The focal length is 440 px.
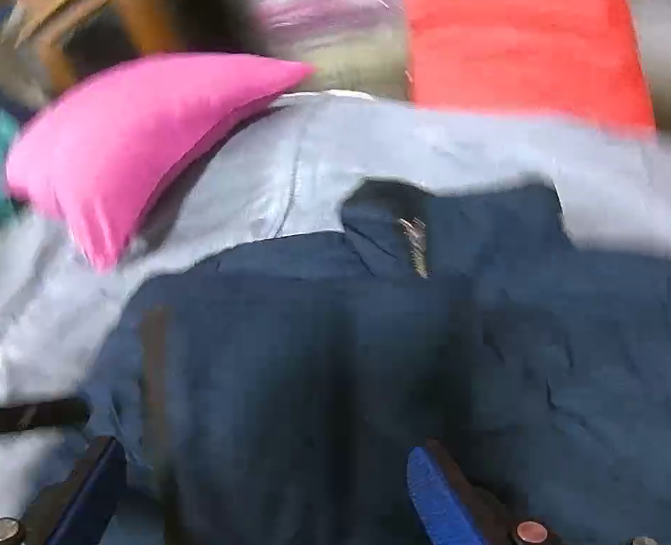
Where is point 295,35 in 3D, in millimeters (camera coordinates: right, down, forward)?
(-67, -530, 871)

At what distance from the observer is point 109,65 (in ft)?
2.76

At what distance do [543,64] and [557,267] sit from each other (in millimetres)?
447

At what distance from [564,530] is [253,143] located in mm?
523

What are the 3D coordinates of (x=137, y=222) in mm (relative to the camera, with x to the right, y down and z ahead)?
(-228, -63, 471)

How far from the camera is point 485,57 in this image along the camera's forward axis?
58.9cm

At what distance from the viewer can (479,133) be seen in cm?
52.1

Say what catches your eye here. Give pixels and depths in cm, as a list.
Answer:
- navy jacket [575,375]: 21.1 cm

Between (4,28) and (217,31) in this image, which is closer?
(217,31)

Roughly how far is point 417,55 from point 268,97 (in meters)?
0.28

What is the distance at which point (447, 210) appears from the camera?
0.983 ft

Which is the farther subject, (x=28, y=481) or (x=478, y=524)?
(x=28, y=481)

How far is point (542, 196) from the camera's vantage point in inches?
12.08

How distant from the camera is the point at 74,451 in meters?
0.25

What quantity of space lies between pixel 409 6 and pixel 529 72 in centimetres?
26.1

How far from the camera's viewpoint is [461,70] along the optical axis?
609mm

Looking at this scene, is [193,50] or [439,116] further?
[193,50]

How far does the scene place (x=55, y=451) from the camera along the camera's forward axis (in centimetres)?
25.8
